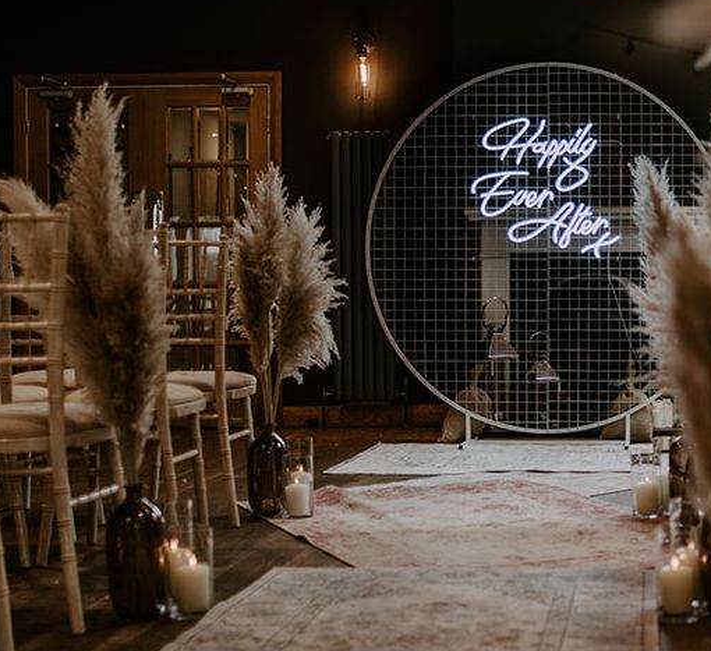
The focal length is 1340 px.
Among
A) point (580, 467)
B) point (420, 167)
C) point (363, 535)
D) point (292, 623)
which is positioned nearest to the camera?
point (292, 623)

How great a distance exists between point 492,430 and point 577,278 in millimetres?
1393

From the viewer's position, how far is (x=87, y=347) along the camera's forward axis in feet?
10.5

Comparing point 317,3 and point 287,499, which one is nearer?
point 287,499

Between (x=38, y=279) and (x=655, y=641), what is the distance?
169cm

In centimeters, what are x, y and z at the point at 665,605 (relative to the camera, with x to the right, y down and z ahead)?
(75, 67, 322)

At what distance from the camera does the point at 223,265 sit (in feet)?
15.2

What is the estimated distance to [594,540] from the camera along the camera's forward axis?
4.39 meters

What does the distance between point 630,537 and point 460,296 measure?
3597mm

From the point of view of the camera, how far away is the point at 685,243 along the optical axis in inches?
57.0

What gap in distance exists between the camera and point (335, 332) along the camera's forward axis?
8259mm

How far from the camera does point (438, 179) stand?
315 inches

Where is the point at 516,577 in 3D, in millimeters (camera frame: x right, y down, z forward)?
(456, 714, 3789)

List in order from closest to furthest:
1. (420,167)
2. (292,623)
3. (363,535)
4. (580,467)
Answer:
(292,623)
(363,535)
(580,467)
(420,167)

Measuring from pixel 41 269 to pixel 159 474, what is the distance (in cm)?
182

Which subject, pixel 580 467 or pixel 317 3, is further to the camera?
pixel 317 3

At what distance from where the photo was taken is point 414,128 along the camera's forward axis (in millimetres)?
7752

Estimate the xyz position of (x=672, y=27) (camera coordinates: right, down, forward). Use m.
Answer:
(0.17, -0.16, 0.75)

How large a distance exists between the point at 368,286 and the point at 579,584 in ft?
13.2

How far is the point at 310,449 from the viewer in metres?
4.91

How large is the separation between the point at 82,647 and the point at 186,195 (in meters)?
5.67

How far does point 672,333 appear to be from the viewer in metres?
1.45

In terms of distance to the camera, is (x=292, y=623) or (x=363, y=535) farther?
(x=363, y=535)
